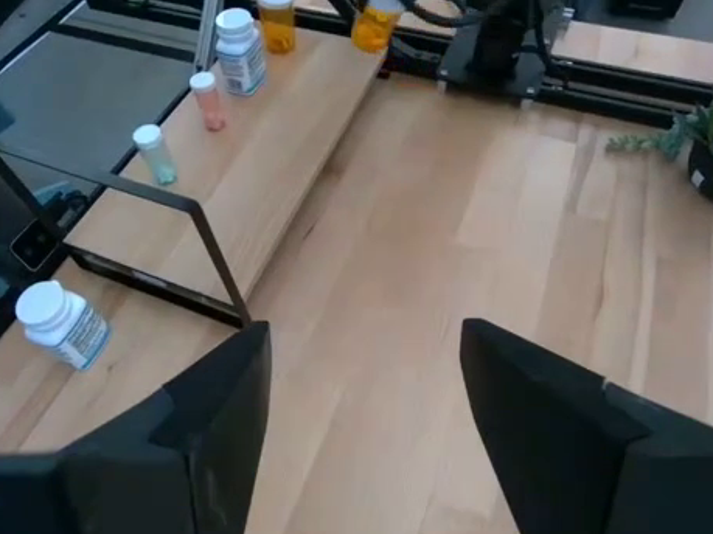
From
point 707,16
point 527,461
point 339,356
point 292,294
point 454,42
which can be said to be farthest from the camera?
point 707,16

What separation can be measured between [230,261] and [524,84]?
421 millimetres

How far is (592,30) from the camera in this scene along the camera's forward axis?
71.4cm

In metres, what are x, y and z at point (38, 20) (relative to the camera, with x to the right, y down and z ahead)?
(-1.590, -1.230, 2.355)

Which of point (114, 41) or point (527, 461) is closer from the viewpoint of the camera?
point (527, 461)

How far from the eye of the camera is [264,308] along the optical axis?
1.576 feet

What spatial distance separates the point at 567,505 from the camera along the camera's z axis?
2.82 inches

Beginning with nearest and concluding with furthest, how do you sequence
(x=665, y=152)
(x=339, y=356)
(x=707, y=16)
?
(x=339, y=356), (x=665, y=152), (x=707, y=16)

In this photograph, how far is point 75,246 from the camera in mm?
471

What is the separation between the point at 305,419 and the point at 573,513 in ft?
1.217

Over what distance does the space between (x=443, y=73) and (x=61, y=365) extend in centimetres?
54.5

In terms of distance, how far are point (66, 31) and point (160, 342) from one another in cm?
250.5

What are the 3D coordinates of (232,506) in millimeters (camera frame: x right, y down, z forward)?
(-19, 36, 75)

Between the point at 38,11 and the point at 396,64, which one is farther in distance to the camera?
the point at 38,11

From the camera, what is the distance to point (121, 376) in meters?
0.443

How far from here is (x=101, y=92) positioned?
2019mm

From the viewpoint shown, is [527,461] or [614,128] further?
[614,128]

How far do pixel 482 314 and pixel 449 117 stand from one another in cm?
27.5

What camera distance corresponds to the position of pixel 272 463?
402 millimetres

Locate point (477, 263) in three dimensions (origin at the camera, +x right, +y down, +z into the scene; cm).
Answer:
(12.0, -0.4, 50.7)

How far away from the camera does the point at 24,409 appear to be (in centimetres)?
42.7

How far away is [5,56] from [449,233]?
8.466 feet

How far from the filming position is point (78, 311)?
0.413 meters
